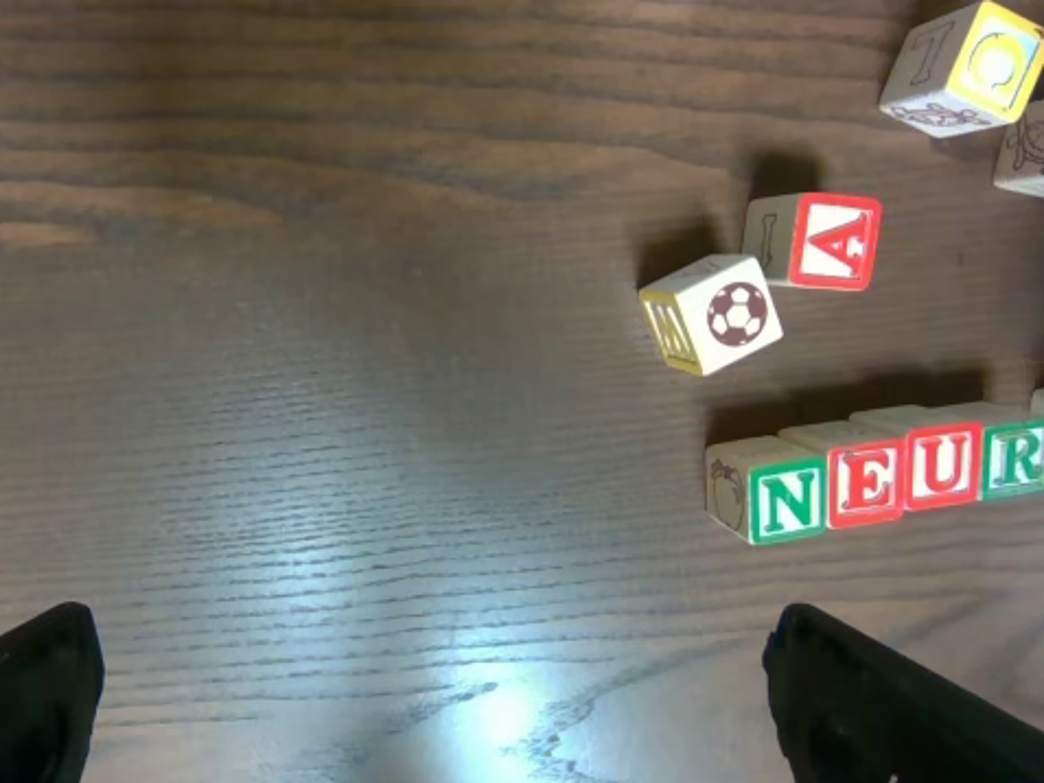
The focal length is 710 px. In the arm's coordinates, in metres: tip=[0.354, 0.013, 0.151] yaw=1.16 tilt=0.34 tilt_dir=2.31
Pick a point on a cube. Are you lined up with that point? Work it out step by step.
Cube: at (970, 64)
Where the gripper would land: (359, 424)
Offset right in the picture ≈ 0.195 m
Offset up in the picture ≈ 0.121 m
Picture right, in the arm's axes = (cos(yaw), sin(yaw)) = (cos(1.16), sin(1.16)) = (0.399, 0.917)
Picture up, in the arm's axes = (-sin(yaw), cos(yaw)) = (-0.917, 0.399)
Move = offset right * picture right + offset up * picture up = 0.195 * (0.399, 0.917) + 0.121 * (-0.917, 0.399) = (-0.033, 0.227) m
Goal = tip + move = (0.354, 0.013) + (-0.033, 0.227) = (0.321, 0.240) m
Distance to move = sqrt((-0.033)^2 + 0.227^2) = 0.229 m
Lined up (within 0.02 m)? 0.229 >= 0.02, so no
